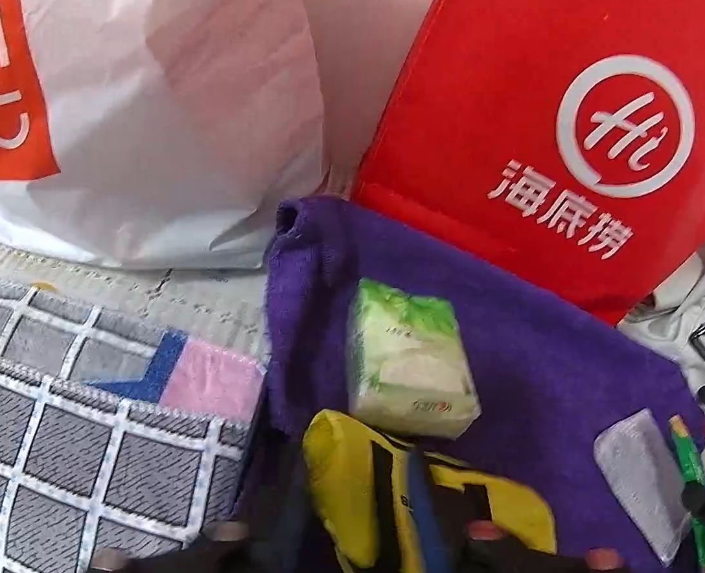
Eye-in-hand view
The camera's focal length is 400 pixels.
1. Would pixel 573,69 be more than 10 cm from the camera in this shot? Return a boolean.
True
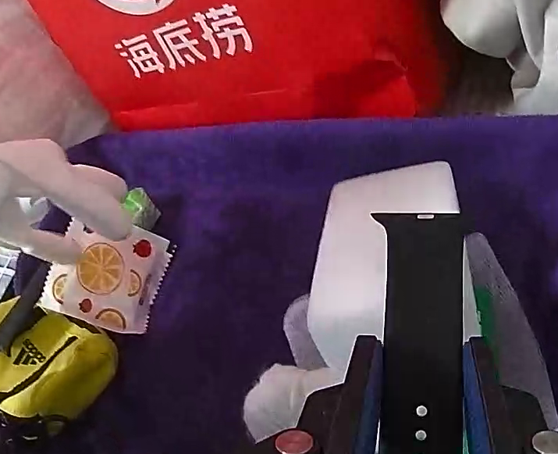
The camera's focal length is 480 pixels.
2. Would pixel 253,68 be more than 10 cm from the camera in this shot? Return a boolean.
True
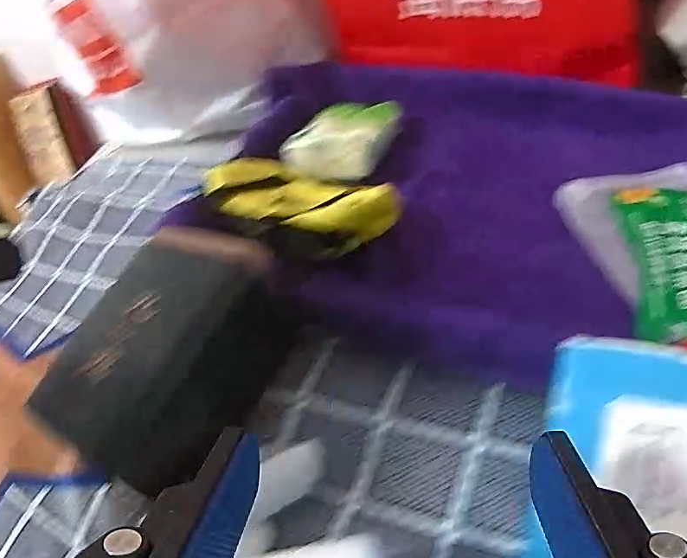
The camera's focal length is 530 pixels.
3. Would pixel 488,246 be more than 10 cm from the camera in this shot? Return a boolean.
True
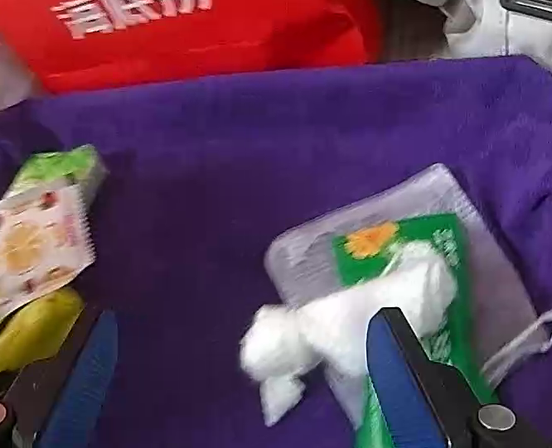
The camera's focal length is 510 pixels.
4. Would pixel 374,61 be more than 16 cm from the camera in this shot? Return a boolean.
True
